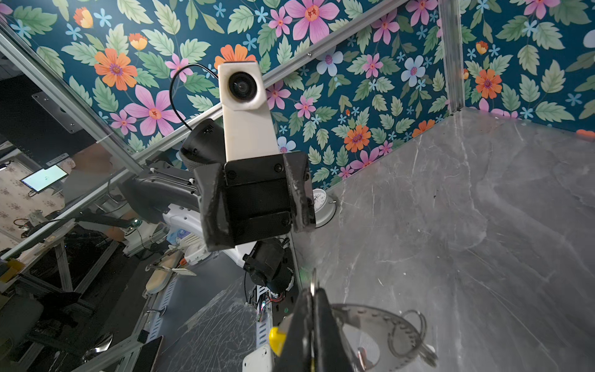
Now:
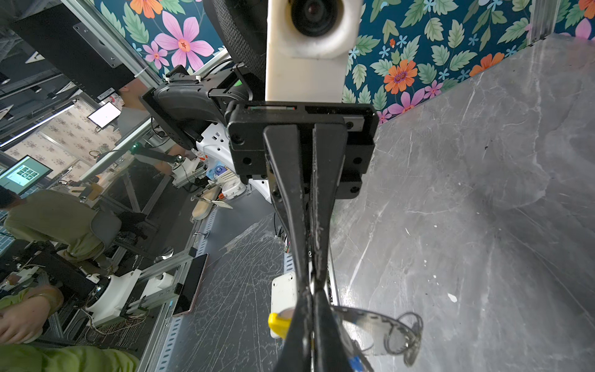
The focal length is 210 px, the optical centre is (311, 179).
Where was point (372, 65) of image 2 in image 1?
[333, 129]
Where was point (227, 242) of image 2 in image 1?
[189, 318]
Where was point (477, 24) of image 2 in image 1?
[411, 99]
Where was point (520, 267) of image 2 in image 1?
[482, 307]
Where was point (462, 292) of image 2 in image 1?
[438, 341]
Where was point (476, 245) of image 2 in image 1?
[441, 289]
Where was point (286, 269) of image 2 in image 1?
[259, 342]
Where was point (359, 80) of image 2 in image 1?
[323, 141]
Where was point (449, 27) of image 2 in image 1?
[390, 101]
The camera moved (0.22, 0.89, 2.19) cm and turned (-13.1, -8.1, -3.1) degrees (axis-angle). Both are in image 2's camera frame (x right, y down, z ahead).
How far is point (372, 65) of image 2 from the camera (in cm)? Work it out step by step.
Same point in image 1: (333, 129)
Lens distortion: small, but non-square pixels can throw off triangulation
Depth by eye ≈ 64.0 cm
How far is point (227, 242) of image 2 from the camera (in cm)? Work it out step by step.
Same point in image 1: (189, 318)
Lens distortion: small, but non-square pixels can throw off triangulation
Depth by eye ≈ 68.8 cm
